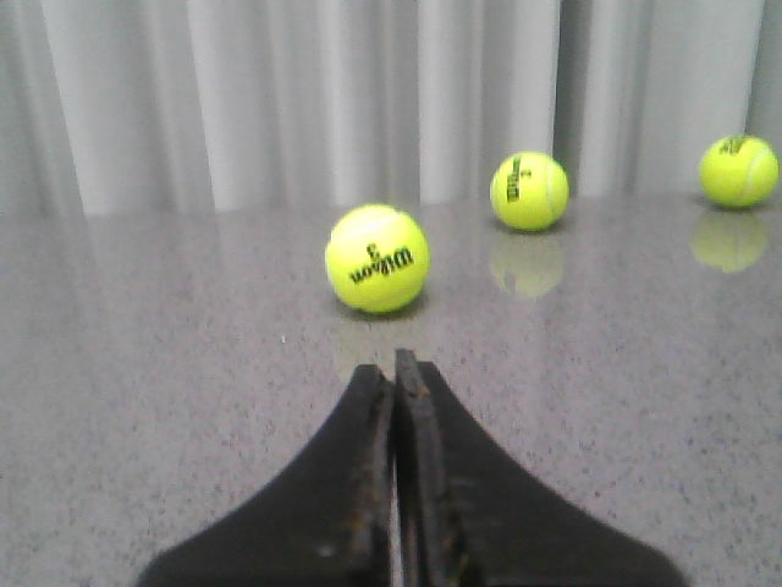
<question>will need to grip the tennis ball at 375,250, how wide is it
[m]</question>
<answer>0.065</answer>
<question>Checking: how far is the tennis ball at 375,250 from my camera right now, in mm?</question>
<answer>370</answer>
